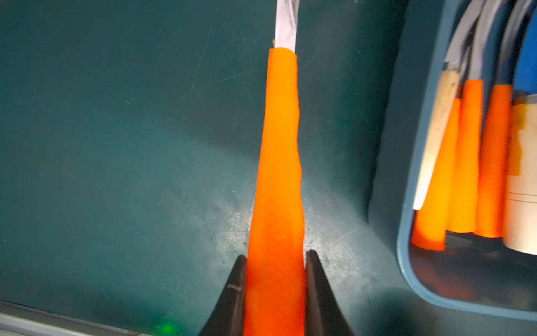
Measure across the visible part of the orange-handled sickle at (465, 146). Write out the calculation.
True size ~ 14.5 cm
Edges: (461, 232), (469, 79)
Apparent size = sqrt((469 - 461)**2 + (232 - 79)**2) = 153 px
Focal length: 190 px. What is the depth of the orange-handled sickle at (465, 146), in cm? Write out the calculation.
Distance = focal length * true size / apparent size = 190 * 14.5 / 153 = 18.0 cm
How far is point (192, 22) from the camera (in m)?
0.18
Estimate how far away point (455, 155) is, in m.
0.19
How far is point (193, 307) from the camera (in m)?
0.21
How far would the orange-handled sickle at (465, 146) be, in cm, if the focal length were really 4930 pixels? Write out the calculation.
Distance = focal length * true size / apparent size = 4930 * 14.5 / 153 = 467.2 cm
